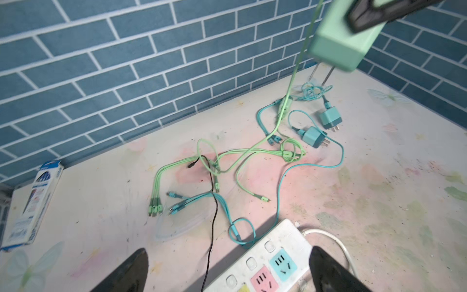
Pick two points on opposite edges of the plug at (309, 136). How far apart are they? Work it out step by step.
Physical span ≈ 4.4 cm
Edge pixels: (307, 143), (314, 127)
Span in the image = √((314 − 307)² + (143 − 127)²) = 17 px
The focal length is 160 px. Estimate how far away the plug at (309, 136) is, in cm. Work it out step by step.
Depth = focal length × physical span / span in the image = 160 × 4.4 / 17 = 41.4 cm
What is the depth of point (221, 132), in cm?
48.1
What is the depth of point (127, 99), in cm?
43.1
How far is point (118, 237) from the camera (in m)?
0.344
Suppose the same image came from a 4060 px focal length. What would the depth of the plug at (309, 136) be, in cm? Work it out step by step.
Depth = focal length × physical span / span in the image = 4060 × 4.4 / 17 = 1050.8 cm
